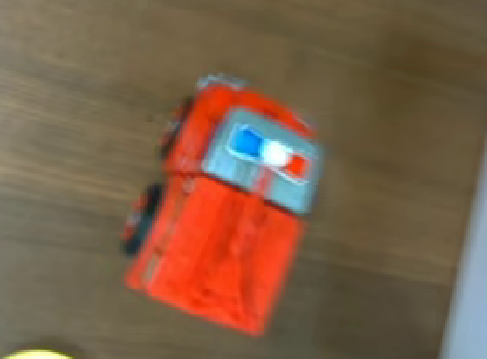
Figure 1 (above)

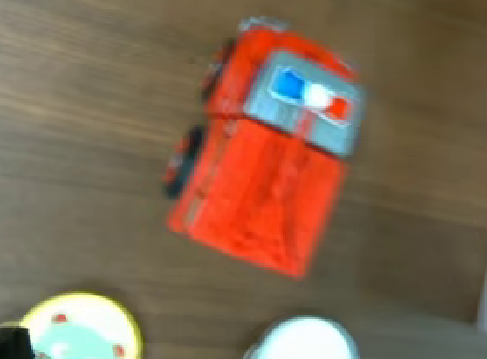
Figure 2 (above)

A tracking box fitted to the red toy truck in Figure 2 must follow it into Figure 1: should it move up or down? Down
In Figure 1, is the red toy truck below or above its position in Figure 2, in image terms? Below
